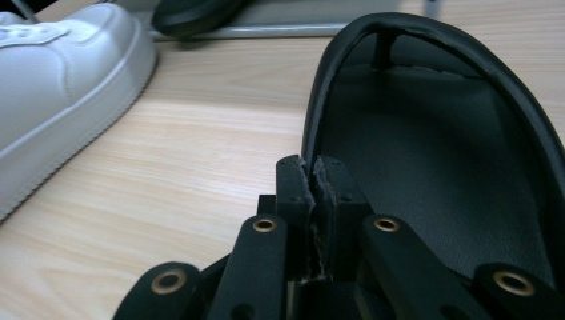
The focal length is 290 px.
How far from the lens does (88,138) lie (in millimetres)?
234

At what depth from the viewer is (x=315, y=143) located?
12.1cm

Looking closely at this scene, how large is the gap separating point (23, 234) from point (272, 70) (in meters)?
0.214

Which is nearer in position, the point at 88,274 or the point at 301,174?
the point at 301,174

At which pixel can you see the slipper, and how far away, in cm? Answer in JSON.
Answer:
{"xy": [427, 154], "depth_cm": 16.4}

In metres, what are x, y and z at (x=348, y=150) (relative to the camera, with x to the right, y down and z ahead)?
(0.041, -0.006, 0.177)

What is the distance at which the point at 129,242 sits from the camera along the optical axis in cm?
16.8

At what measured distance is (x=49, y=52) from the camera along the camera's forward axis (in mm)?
214

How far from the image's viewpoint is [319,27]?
0.261 meters

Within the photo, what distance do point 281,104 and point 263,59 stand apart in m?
0.070

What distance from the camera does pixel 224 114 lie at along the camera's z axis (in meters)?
0.225

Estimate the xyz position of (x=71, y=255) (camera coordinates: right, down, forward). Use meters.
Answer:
(-0.125, 0.057, 0.171)

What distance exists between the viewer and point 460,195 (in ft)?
0.452

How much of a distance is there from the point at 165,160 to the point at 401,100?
16.7 cm

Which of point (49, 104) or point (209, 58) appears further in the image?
point (209, 58)

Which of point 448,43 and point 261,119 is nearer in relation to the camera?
point 448,43

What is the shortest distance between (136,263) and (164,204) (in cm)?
3.7

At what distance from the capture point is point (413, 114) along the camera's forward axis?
183 millimetres
